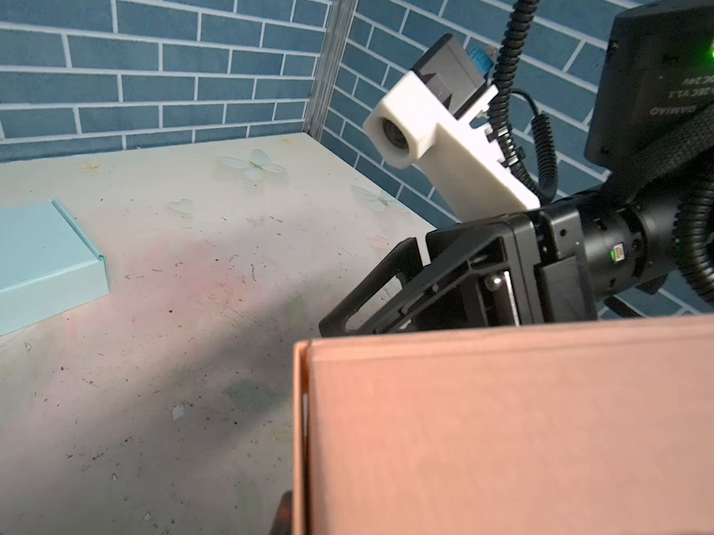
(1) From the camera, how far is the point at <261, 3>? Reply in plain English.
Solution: The depth is 61.3 cm.
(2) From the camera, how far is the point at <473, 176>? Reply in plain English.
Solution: The depth is 18.8 cm.
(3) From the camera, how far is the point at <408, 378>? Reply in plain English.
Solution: The depth is 6.9 cm.
